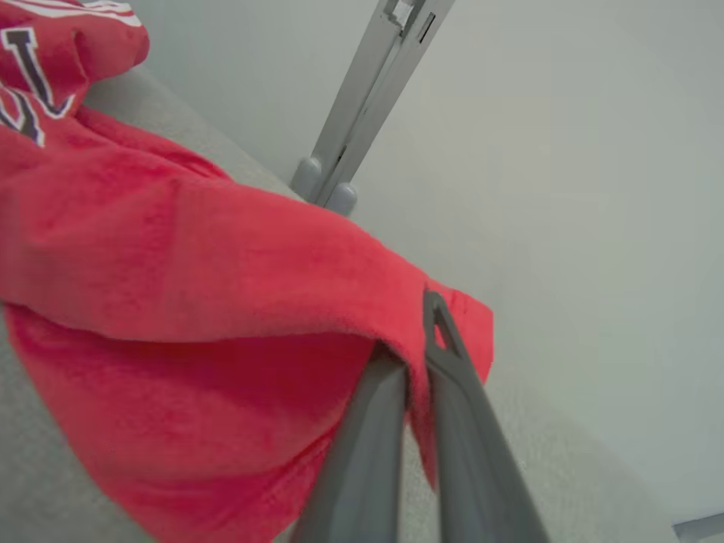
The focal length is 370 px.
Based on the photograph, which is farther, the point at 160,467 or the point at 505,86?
the point at 505,86

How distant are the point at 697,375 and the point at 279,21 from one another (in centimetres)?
80.6

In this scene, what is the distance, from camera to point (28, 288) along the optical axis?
15.2cm

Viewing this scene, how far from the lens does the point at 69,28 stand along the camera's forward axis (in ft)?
0.734

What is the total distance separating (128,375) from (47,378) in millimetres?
32

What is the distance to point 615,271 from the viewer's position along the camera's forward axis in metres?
0.488

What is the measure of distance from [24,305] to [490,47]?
48.3 centimetres

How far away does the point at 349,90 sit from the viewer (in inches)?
20.94

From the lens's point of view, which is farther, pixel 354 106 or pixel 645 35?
pixel 354 106

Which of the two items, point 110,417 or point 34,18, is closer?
point 110,417

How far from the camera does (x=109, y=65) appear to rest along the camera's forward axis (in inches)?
10.31

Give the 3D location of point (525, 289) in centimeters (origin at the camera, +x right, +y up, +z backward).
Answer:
(25.6, -2.8, -56.1)

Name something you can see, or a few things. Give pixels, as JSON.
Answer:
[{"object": "garment", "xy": [172, 286]}]

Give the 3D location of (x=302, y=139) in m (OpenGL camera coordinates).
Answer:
(-0.093, 0.208, -0.601)

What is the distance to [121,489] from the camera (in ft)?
0.479

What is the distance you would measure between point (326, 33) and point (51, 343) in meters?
0.496

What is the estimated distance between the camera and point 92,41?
242 millimetres

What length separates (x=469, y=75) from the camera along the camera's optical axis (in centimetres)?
45.1
